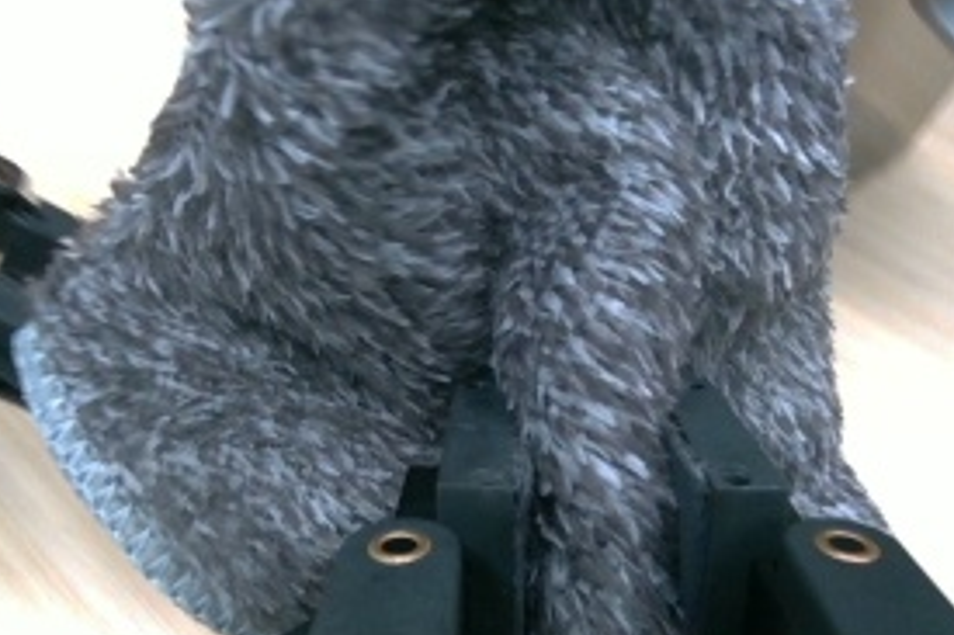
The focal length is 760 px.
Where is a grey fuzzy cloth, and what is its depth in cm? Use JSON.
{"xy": [494, 161], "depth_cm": 9.2}
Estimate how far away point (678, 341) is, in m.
0.09
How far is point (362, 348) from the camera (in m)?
0.10
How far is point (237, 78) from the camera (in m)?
0.09
